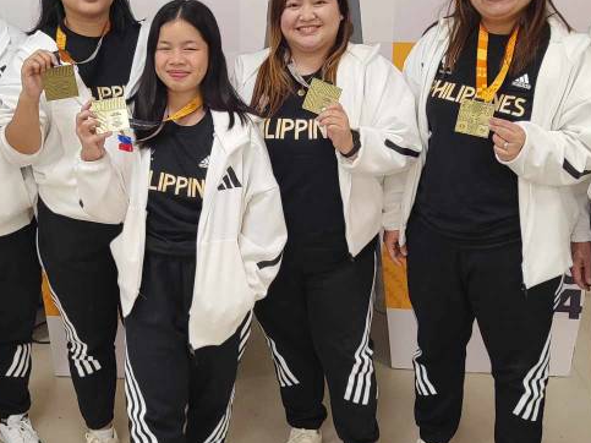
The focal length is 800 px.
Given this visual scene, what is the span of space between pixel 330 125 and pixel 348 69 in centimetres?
25

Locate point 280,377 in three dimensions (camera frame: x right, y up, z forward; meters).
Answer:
(-0.05, -0.54, 2.74)

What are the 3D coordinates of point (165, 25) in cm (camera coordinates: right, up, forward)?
(-35, 53, 215)

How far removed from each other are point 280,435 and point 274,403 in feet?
0.78

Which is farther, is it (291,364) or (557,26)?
(291,364)

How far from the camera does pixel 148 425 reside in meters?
2.26

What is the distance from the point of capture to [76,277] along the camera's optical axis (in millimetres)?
2435

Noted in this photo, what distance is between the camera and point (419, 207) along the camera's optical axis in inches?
95.8

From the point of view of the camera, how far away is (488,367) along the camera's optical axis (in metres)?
3.58

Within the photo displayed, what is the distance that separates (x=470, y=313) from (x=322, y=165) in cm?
66

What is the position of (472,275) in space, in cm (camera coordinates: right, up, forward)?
(51, -16, 234)

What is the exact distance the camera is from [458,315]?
2455mm

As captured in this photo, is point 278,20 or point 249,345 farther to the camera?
point 249,345

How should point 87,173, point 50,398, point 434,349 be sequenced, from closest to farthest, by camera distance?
point 87,173, point 434,349, point 50,398

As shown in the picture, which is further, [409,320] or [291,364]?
[409,320]

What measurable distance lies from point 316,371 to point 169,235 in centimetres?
79

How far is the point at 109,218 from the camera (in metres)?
2.25

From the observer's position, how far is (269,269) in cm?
227

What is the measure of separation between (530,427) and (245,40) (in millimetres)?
1774

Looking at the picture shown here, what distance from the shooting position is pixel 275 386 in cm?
339

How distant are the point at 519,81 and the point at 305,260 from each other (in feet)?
2.58

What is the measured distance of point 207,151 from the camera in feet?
7.22

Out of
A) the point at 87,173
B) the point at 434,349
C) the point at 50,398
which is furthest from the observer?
the point at 50,398
